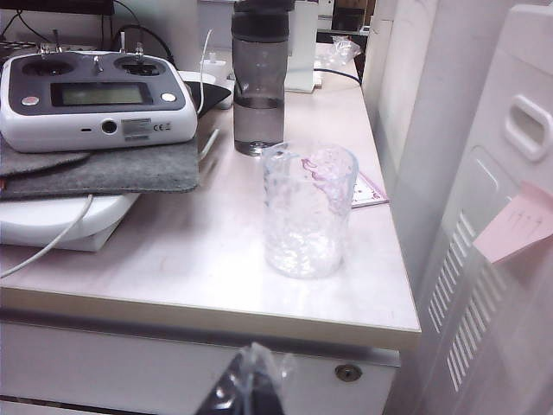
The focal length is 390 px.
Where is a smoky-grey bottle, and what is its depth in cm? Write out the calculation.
Pixel: (257, 82)
Edge pixels: (234, 75), (285, 79)
Size in the image = √((285 - 234)² + (79 - 75)²) = 51 px
Real size ≈ 6.5 cm
Distance = focal length × real size / size in the image = 390 × 6.5 / 51 = 49.7 cm
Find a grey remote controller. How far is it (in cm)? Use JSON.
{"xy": [96, 97], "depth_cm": 37.0}
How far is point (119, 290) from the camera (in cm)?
31.7
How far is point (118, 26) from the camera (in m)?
0.729
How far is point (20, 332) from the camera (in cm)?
36.6
